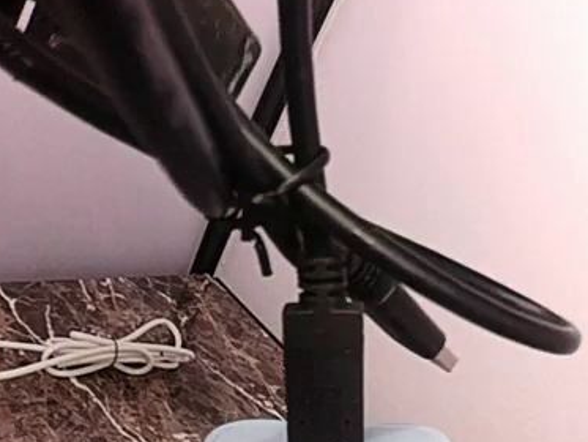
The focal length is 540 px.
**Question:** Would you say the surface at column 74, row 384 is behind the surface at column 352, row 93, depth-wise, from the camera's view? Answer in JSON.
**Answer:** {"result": false}

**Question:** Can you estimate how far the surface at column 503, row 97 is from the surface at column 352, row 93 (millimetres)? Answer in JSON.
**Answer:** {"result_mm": 224}

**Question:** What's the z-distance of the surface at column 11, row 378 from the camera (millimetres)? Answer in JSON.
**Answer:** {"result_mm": 451}

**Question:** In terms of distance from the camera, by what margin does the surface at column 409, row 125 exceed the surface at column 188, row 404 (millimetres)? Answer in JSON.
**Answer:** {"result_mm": 113}

